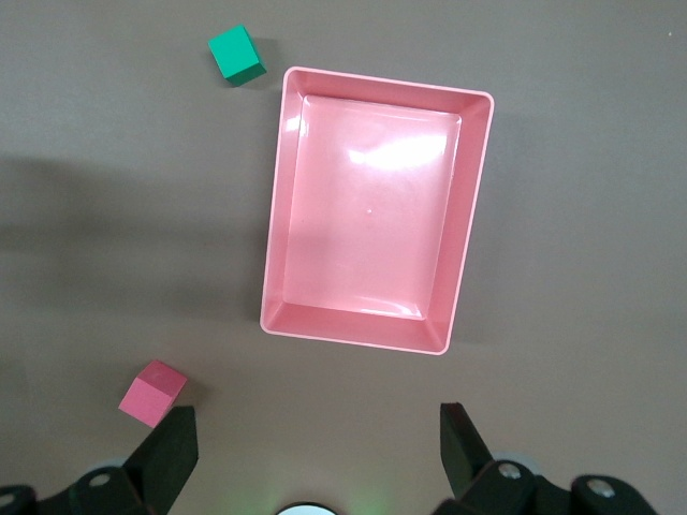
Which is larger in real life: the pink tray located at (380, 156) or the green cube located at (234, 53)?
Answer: pink tray
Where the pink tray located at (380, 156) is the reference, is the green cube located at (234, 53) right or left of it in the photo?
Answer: left
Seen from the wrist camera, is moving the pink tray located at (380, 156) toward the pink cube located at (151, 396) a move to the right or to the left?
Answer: left
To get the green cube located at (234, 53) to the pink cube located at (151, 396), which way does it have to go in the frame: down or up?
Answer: down
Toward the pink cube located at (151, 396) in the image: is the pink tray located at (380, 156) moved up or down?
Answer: down
